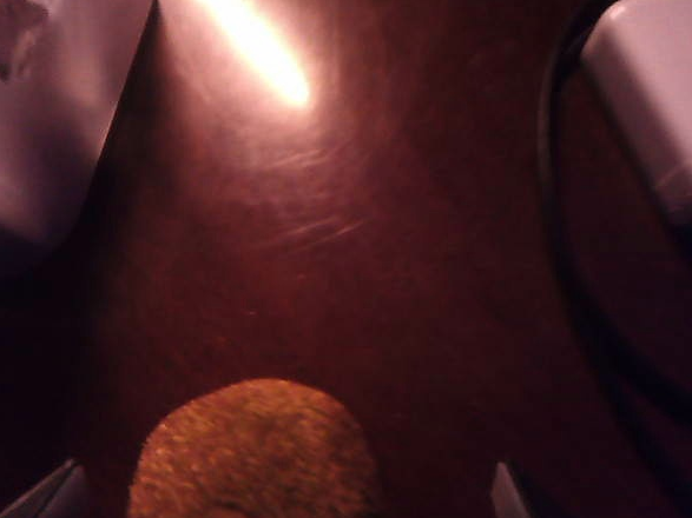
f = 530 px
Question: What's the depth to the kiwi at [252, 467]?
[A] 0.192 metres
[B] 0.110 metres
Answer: [B] 0.110 metres

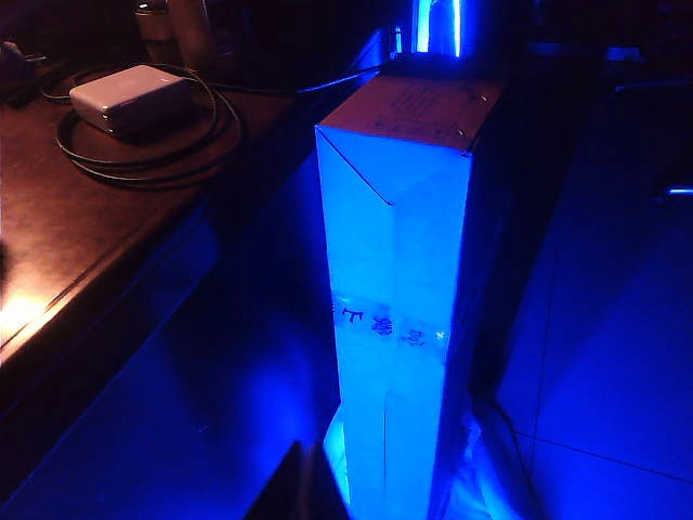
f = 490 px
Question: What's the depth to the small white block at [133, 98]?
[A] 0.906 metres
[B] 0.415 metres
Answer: [B] 0.415 metres

